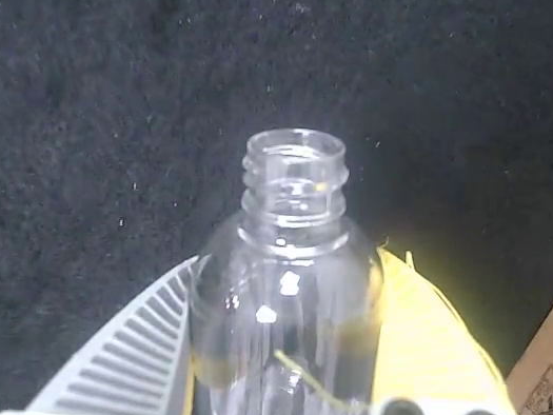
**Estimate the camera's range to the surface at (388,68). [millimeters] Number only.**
161

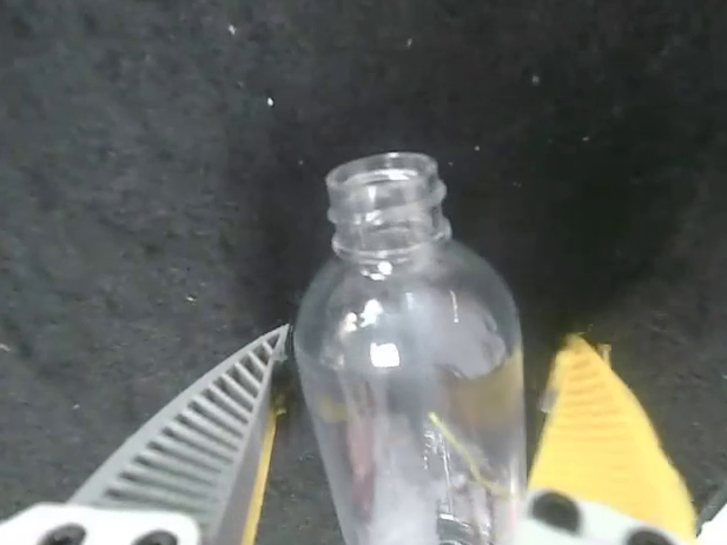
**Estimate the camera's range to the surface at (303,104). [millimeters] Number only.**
101

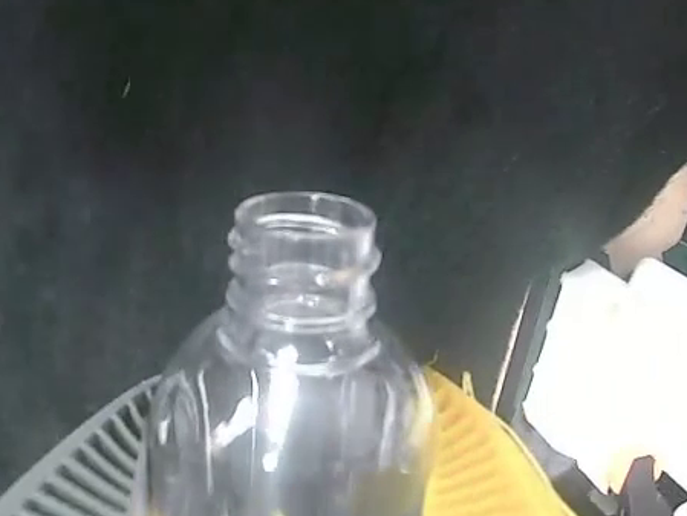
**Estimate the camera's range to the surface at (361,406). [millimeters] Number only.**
101

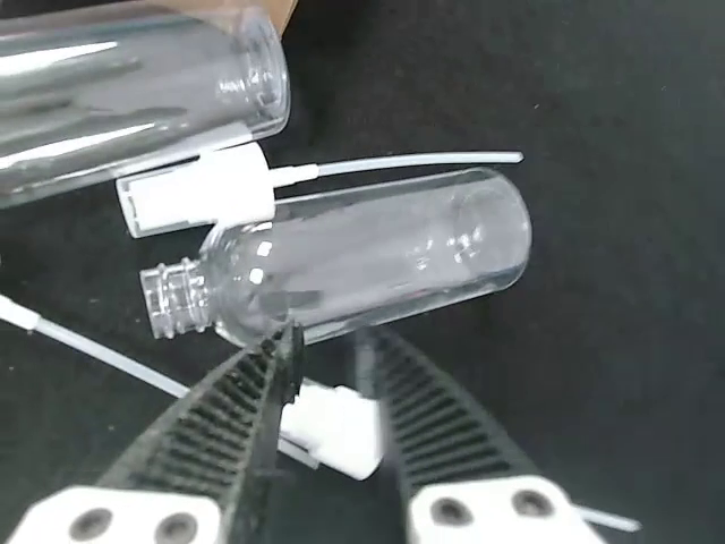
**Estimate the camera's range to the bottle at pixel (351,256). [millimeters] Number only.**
138

